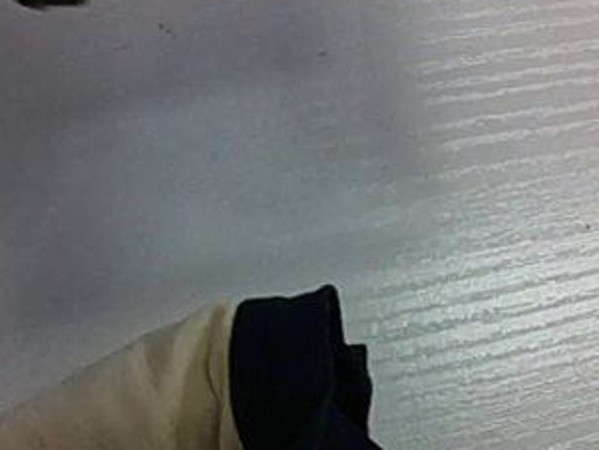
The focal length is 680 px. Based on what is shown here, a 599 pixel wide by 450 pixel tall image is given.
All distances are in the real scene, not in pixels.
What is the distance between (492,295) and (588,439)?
0.102 ft

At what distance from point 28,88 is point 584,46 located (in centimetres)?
11.6

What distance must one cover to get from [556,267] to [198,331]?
0.065m

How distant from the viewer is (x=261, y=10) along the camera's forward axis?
0.446 feet

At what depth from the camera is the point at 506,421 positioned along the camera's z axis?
110 mm

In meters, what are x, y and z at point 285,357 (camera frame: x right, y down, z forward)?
(-0.002, 0.020, 0.104)

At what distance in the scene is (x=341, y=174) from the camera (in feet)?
0.408

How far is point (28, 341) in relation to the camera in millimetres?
118

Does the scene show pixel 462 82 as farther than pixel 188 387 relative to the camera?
Yes

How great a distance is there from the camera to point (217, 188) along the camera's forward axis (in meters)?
0.125

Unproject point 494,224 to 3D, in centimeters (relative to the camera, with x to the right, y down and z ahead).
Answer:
(3.5, 0.0, 12.0)

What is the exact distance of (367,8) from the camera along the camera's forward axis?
0.135 meters

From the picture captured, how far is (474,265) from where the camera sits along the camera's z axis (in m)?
0.118

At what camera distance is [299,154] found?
12.6 cm

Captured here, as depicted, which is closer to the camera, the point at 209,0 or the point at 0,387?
the point at 0,387

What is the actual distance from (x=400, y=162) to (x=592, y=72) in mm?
46

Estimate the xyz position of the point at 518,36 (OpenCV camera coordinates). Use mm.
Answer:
(45, -39, 132)

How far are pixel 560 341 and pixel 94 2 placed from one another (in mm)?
117

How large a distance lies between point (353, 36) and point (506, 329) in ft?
0.211

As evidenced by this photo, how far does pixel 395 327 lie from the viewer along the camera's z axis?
116 millimetres

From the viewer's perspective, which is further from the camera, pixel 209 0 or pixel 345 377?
pixel 209 0
